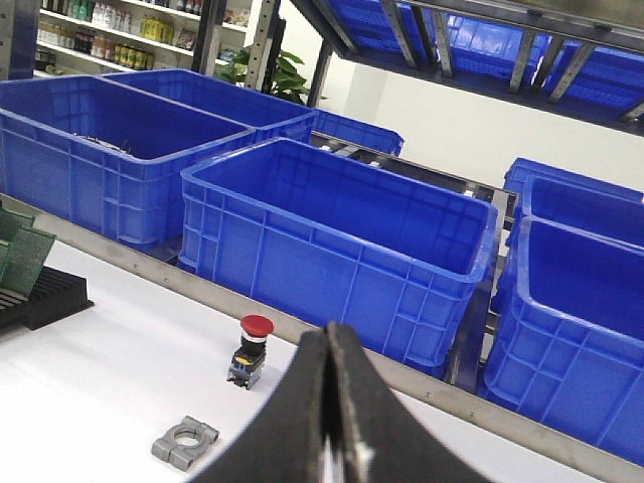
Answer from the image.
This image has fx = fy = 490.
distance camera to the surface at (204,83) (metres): 1.334
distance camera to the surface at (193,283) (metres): 0.726
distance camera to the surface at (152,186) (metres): 0.728
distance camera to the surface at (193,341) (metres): 0.632
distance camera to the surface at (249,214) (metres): 0.660
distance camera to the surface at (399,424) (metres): 0.075
